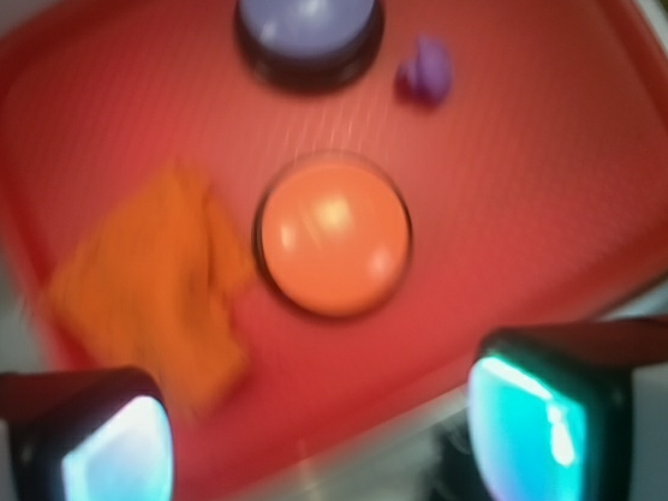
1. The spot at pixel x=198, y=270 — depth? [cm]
25.8 cm
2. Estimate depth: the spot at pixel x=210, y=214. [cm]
26.9 cm
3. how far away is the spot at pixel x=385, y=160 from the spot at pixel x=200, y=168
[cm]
13.2 cm
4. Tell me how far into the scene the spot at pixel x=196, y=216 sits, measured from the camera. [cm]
26.1 cm
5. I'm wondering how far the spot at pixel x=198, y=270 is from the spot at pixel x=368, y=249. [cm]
11.2 cm
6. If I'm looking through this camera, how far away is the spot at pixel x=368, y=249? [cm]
25.1 cm
